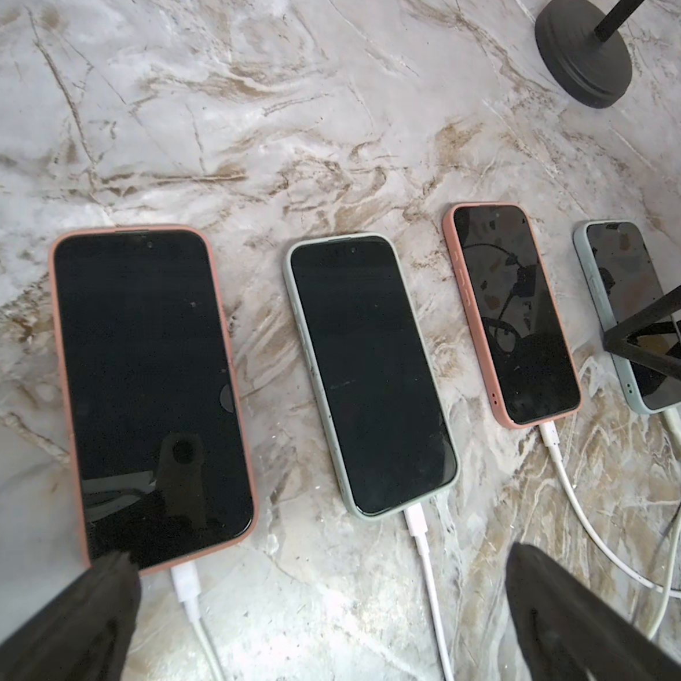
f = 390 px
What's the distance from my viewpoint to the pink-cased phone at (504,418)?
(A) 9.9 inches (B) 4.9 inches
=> (A)
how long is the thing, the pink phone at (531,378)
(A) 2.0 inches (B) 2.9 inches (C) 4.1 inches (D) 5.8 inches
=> (D)
